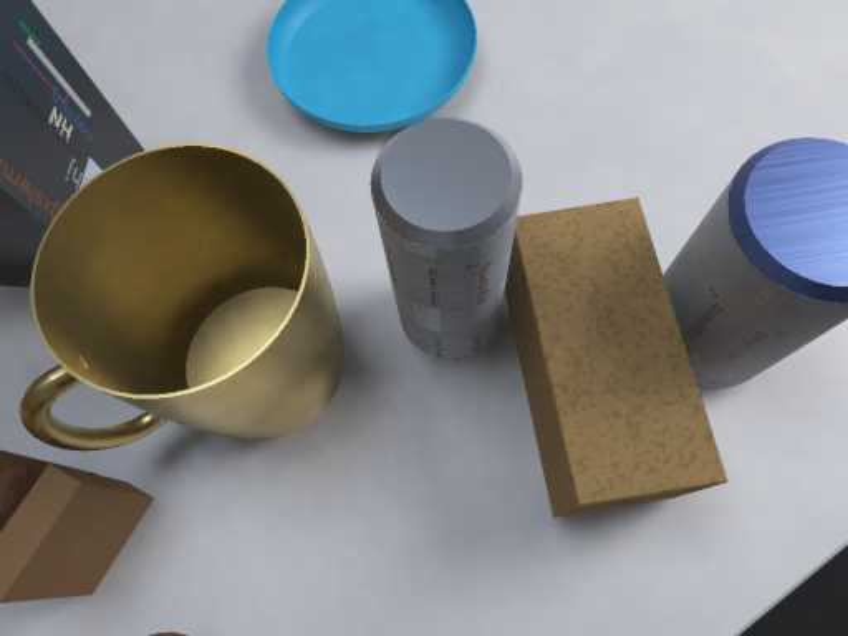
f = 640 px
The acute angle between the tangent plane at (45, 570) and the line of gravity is 0 degrees.
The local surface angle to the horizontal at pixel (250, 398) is 89 degrees.
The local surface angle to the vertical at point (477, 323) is 0 degrees.
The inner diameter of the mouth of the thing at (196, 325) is 4 in.
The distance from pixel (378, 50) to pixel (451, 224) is 9 in.
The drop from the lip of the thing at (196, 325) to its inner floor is 5 in.
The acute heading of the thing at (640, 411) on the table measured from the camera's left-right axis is 81 degrees.
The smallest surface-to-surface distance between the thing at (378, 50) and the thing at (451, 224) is 3 in.
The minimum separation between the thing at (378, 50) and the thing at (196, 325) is 4 in.
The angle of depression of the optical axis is 69 degrees.
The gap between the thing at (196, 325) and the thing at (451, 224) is 1 in.
